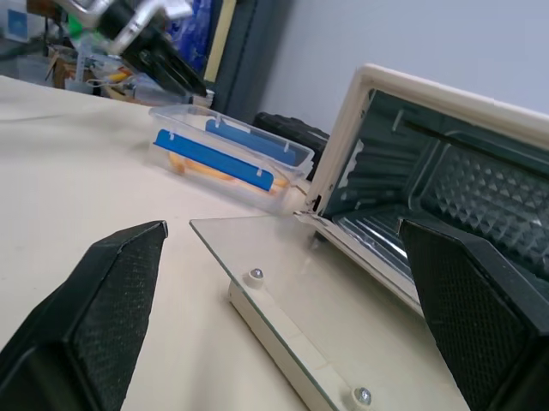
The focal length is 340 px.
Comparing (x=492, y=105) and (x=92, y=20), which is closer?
(x=492, y=105)

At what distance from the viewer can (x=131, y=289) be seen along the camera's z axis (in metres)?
0.076

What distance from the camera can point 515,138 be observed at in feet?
0.781

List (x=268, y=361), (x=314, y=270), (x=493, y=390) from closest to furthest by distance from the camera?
(x=493, y=390) → (x=268, y=361) → (x=314, y=270)

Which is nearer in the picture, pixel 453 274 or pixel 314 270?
pixel 453 274

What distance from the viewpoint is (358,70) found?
305mm

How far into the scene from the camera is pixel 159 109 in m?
0.426

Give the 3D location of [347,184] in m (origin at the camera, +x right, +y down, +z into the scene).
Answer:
(0.083, -0.021, 0.357)

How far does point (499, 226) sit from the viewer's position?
403 millimetres

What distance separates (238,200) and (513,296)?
1.285ft

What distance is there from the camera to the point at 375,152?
0.364 m

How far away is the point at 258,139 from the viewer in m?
0.504

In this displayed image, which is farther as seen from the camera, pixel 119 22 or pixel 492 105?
pixel 119 22

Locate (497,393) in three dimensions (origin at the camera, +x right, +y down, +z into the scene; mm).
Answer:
(43, 35, 62)

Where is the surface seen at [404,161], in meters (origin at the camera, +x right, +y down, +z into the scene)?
(0.172, -0.055, 0.430)

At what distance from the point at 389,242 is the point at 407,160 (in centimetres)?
14.0

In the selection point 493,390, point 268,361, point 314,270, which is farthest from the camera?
point 314,270

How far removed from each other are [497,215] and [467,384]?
41.0 centimetres

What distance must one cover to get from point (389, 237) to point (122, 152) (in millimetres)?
369

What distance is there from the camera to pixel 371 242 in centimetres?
34.3

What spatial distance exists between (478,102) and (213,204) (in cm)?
29.4

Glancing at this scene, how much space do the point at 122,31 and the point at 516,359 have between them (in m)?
0.415

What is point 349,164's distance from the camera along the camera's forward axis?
341 millimetres
